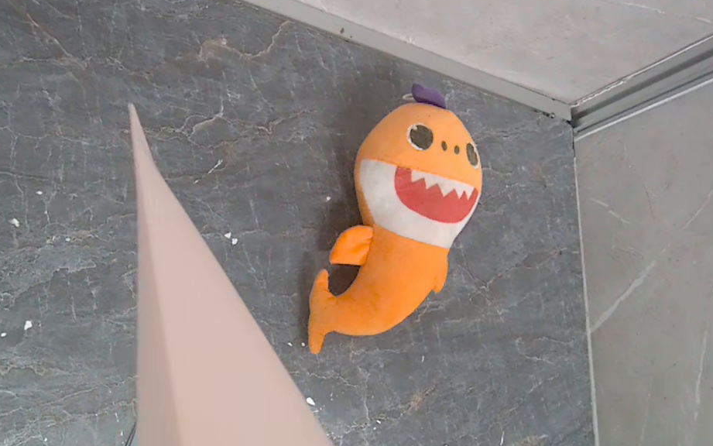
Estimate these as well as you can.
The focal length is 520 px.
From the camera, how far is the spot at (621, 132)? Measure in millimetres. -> Roughly 796 mm
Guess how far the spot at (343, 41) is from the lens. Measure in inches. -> Roughly 22.1 in
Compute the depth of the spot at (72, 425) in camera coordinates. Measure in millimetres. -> Roughly 323 mm
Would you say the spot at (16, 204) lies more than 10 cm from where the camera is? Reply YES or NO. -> YES
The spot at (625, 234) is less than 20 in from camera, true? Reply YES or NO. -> NO
